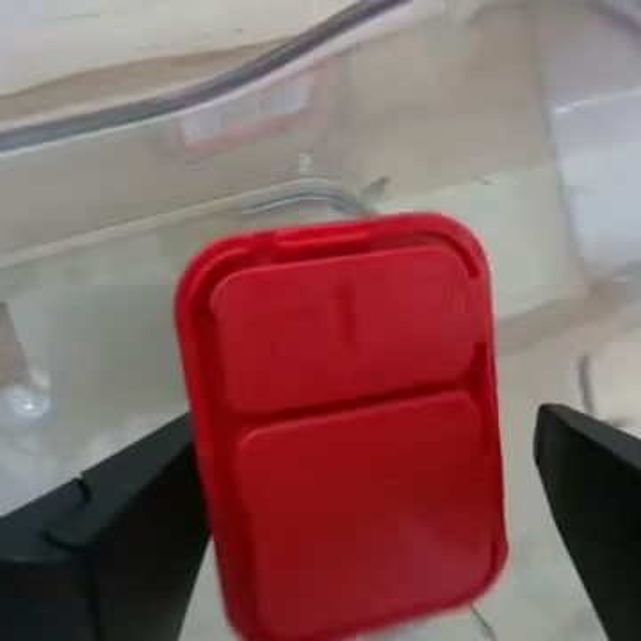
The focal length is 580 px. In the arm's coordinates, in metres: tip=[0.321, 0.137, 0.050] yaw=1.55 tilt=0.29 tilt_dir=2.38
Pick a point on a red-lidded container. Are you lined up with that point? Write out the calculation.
Red-lidded container: at (342, 419)
Where the gripper would land: (385, 426)
Gap right in the picture ≈ -0.013 m
Gap up in the picture ≈ 0.009 m
Picture right, in the arm's axes = (cos(yaw), sin(yaw)) = (cos(1.55), sin(1.55)) = (0.021, 1.000)
Picture up, in the arm's axes = (-sin(yaw), cos(yaw)) = (-1.000, 0.021)
Move = gap right × picture right + gap up × picture up = -0.013 × (0.021, 1.000) + 0.009 × (-1.000, 0.021) = (-0.009, -0.013) m
Target = tip + move = (0.321, 0.137) + (-0.009, -0.013) = (0.312, 0.124) m
Distance to move = √((-0.009)² + (-0.013)²) = 0.016 m
Lined up (within 0.02 m)? 0.016 < 0.02, so yes
